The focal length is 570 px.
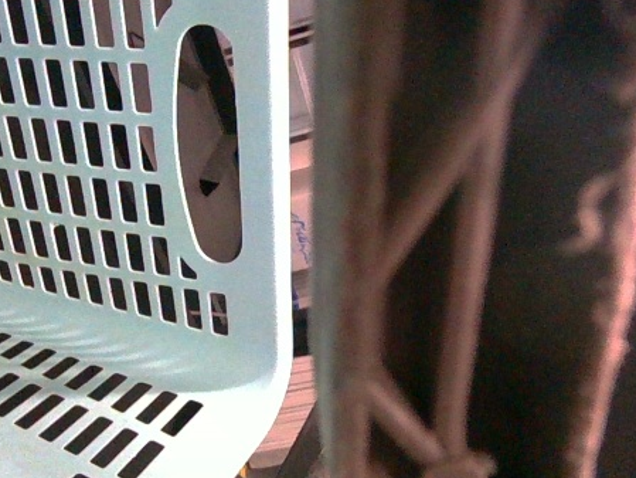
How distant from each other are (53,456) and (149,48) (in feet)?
0.576

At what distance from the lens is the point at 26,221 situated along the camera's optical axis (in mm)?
299

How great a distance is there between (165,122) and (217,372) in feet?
0.395

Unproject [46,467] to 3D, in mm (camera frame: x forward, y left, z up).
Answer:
(234, 115, -96)

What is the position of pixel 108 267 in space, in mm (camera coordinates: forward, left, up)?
(296, 109, -15)

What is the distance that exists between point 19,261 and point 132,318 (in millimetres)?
71

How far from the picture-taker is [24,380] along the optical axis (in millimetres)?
274

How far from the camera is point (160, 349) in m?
0.287

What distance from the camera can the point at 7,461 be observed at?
0.236 meters

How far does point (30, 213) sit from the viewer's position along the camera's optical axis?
0.980 feet

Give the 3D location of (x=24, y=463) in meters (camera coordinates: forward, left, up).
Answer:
(0.236, 0.124, -0.095)

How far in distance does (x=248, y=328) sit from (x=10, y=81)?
6.45 inches

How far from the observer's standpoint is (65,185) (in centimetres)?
28.3

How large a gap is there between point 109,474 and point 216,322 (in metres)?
0.086

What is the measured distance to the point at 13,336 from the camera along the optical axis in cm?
30.2

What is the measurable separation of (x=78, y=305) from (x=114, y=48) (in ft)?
0.458

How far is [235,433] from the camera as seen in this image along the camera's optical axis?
9.79 inches

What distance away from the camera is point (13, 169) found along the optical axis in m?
0.290
